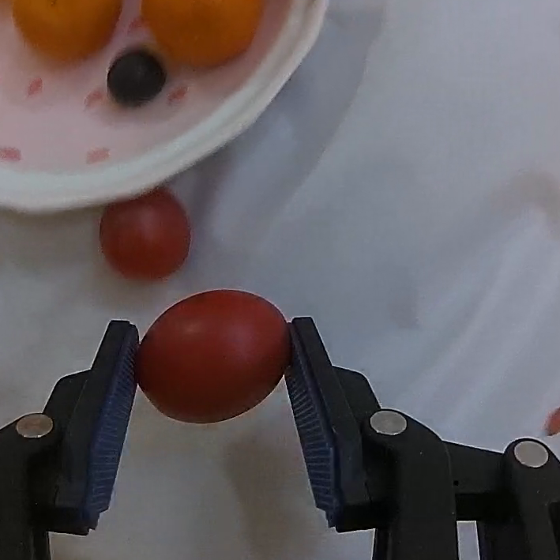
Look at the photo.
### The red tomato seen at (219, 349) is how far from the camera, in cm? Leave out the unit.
10.5

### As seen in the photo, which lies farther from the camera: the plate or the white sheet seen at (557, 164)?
plate

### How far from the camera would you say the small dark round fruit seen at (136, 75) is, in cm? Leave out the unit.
17.3

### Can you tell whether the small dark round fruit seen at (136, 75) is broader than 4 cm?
No.

